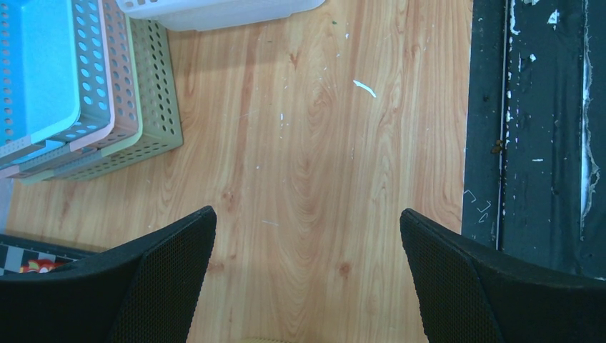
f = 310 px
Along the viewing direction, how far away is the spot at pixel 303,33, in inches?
~15.4 inches

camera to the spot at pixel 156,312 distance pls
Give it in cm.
~9.3 centimetres

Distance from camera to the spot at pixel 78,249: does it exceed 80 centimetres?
No

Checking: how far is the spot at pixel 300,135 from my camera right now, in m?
~0.377 metres

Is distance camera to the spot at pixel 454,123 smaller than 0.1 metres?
No

